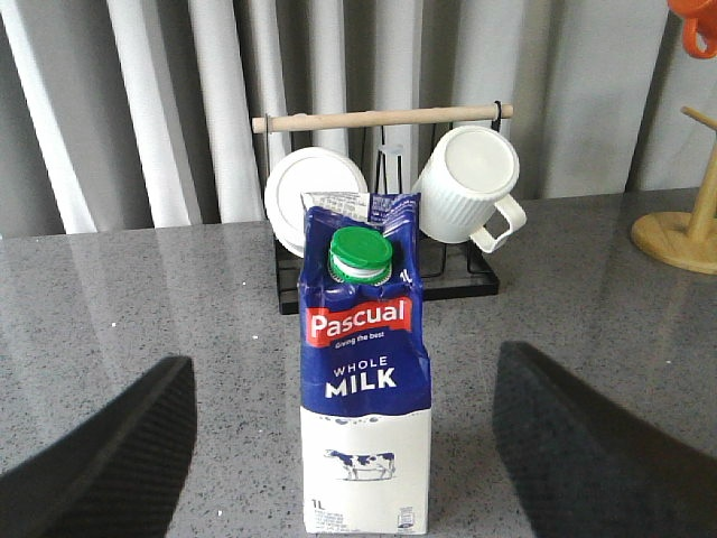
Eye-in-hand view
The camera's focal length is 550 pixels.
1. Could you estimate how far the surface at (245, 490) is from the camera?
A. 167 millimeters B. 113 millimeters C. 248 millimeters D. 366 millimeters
D.
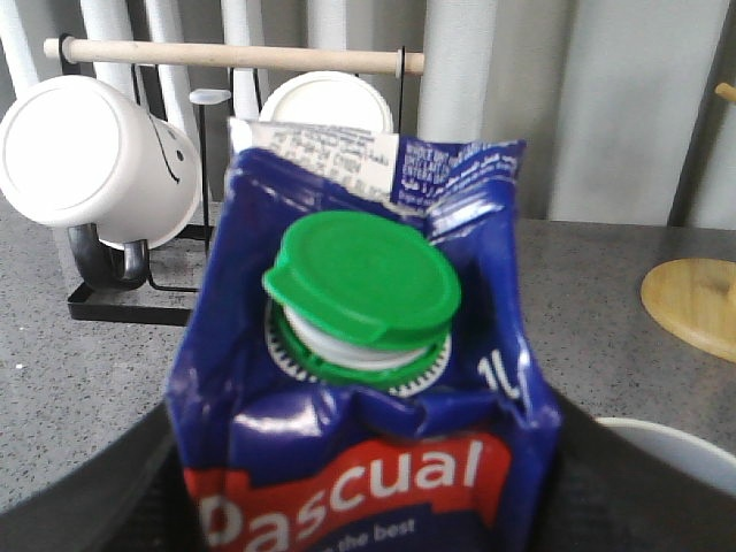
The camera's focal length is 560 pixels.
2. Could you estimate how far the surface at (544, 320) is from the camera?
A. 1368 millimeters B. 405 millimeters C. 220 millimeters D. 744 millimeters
B.
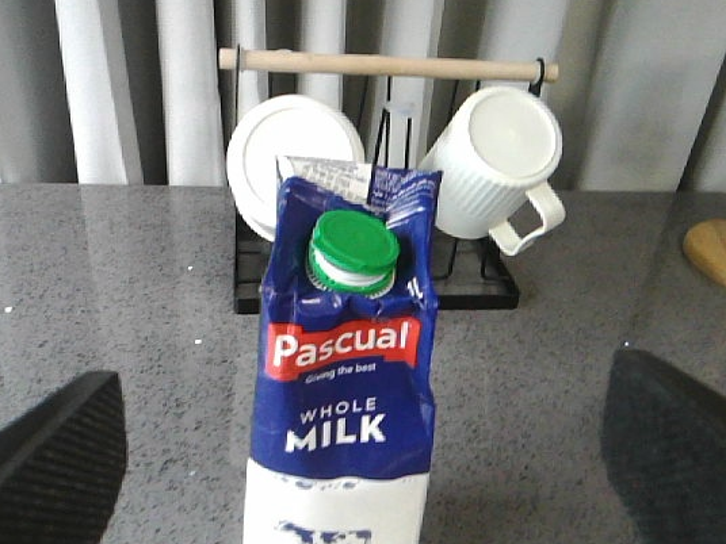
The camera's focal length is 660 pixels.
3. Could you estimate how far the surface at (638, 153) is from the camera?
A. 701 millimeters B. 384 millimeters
A.
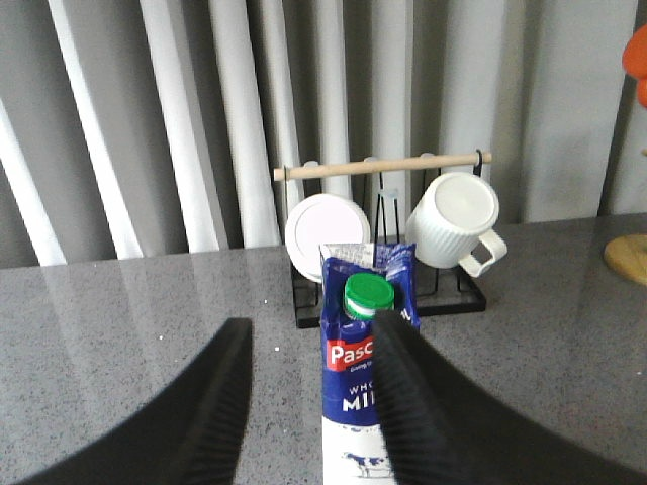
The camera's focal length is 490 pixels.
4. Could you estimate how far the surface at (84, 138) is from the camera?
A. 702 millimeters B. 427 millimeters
A.
